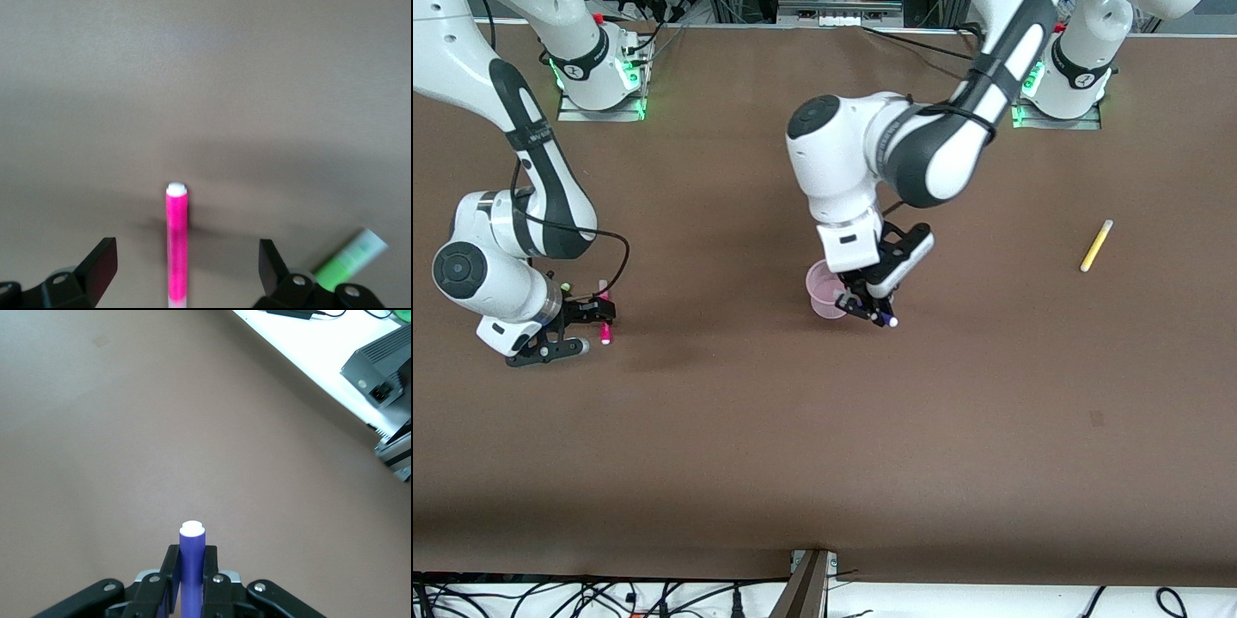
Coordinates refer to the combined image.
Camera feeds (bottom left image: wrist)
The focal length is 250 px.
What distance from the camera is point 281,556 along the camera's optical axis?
347mm

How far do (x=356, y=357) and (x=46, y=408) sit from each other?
1.852 ft

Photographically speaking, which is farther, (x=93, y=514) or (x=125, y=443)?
(x=125, y=443)

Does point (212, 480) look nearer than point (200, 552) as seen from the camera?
No

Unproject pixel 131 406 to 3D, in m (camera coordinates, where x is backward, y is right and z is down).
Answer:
(-0.419, -0.130, -0.102)

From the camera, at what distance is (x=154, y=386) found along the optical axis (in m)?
0.441

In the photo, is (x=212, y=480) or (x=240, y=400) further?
(x=240, y=400)

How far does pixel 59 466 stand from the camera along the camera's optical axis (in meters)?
0.366

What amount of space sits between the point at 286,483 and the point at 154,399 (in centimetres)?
26.4

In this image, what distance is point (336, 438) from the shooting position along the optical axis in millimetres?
437

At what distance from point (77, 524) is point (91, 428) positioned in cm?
15.2

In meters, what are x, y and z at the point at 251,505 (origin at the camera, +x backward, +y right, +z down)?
(-0.373, 0.066, 0.058)

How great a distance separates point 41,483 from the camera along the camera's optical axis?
1.159ft

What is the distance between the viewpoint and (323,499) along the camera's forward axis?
1.275 feet

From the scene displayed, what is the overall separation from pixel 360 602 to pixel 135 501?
0.338 meters

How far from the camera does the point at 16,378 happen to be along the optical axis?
419mm

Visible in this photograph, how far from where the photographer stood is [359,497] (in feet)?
1.300
